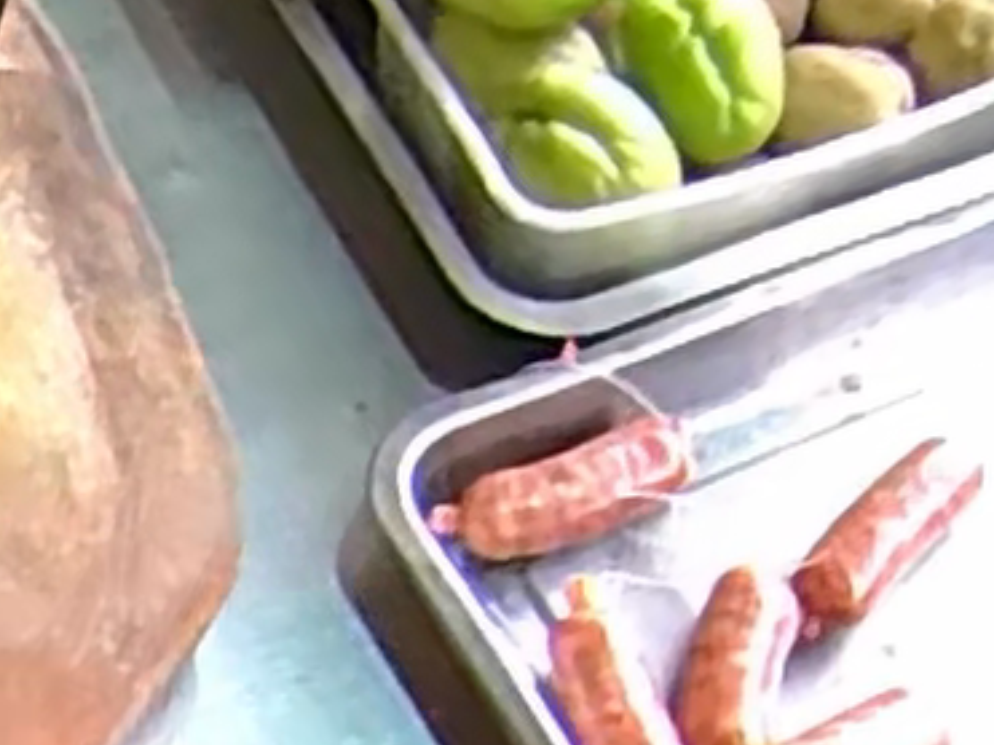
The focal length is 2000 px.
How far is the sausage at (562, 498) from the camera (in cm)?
65.8
